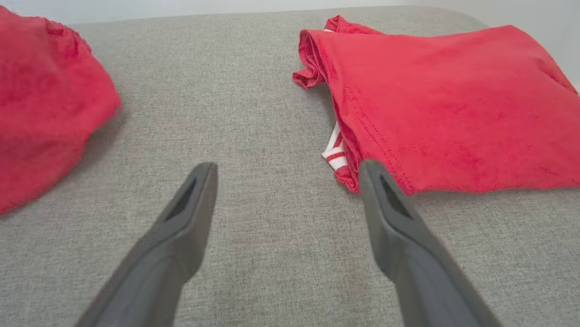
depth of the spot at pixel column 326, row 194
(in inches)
7.9 inches
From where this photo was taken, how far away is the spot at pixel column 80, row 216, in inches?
7.5 inches
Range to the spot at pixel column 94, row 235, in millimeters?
184 millimeters
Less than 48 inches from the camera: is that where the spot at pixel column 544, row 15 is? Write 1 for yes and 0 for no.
1
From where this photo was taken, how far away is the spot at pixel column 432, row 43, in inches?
10.6 inches
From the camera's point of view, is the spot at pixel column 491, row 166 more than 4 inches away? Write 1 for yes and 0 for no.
1
